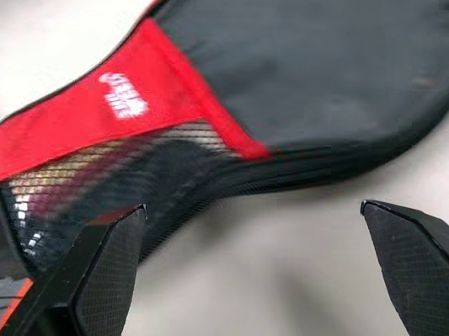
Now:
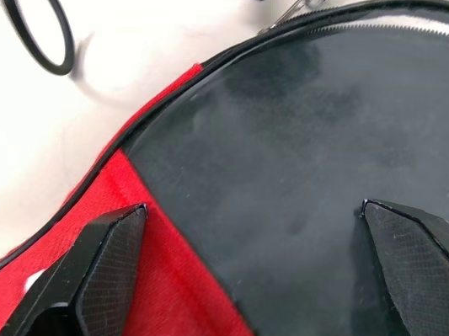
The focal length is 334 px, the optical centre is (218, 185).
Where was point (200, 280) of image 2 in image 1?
[182, 86]
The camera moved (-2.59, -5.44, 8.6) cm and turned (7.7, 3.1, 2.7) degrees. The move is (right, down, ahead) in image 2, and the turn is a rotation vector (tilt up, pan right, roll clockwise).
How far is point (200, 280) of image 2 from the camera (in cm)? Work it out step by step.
Same point in image 1: (182, 86)
Lens distortion: small
With the camera's turn undone = (182, 86) rotated by (-7.7, -3.1, -2.7) degrees = (161, 135)
Shift in y = 135 − 280 = -145 px
Pixels from centre = 135 − 185 = -50 px
Depth = (focal length × move down − pixels from centre × move ahead) / shift = (334 × (-5.44) − (-50) × 8.6) / (-145) = (-1816.96 − (-430)) / (-145) = -1386.96 / (-145) = 9.6 cm
